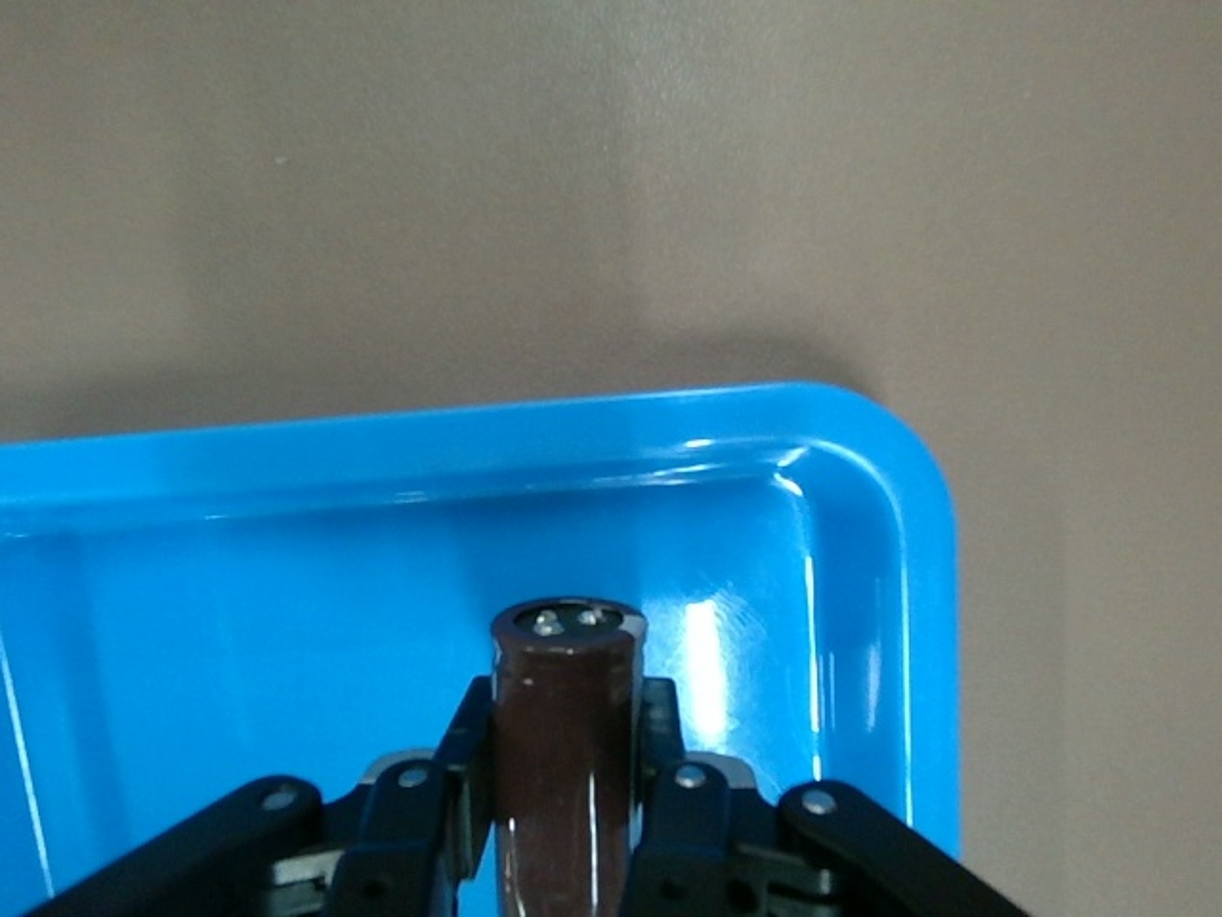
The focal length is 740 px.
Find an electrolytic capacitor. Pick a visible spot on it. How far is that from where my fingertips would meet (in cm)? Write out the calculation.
Where the fingertips would meet: at (570, 746), depth ≈ 16.4 cm
Electrolytic capacitor: at (564, 753), depth ≈ 12.8 cm
Ahead = object depth - fingertip depth = 12.8 - 16.4 = -3.6 cm
Right of the fingertips ≈ 0.1 cm
Down from the fingertips ≈ -1.2 cm
Straight-line distance = √(ahead² + right² + down²) = √((-3.6)² + 0.1² + (-1.2)²) = 3.8 cm
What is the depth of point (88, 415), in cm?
18.7
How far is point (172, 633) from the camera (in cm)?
19.3
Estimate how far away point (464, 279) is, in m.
0.183
